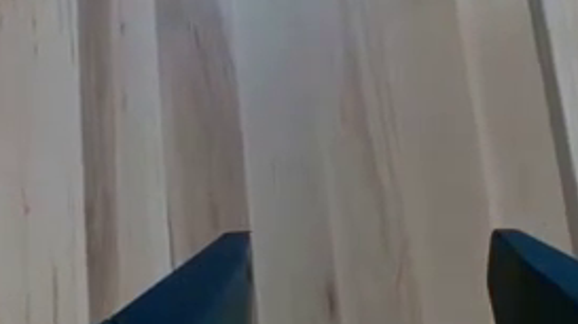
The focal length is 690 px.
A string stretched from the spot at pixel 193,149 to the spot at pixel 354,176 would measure 9.1 centimeters.
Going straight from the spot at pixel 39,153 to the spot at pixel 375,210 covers 18.8 centimeters.
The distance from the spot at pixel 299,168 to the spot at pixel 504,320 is 28.9 centimeters.
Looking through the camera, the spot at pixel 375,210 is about 38.3 centimeters away.
